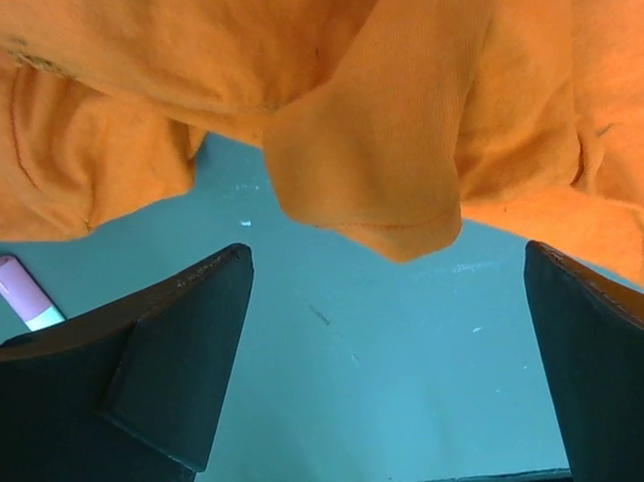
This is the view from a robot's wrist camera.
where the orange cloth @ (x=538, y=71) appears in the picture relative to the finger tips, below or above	above
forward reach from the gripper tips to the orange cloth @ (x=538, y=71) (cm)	3.0
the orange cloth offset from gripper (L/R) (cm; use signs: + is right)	+4.3
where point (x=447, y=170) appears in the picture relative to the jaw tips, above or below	above
